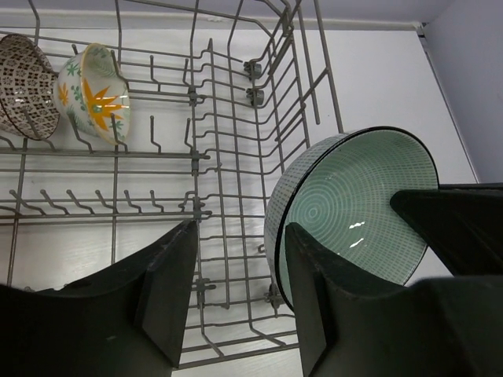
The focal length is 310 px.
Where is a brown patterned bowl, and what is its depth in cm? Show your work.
Pixel: (27, 78)
Edge pixels: (29, 39), (29, 137)
Span in the image = 137 - 39 = 98 px
Actual span ≈ 11.0 cm
Depth = focal length * actual span / span in the image = 310 * 11.0 / 98 = 34.8 cm
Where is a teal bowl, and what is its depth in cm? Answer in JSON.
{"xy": [335, 190], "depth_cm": 19.8}
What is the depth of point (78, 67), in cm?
32.2
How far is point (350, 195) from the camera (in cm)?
20.1
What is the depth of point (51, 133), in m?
0.383
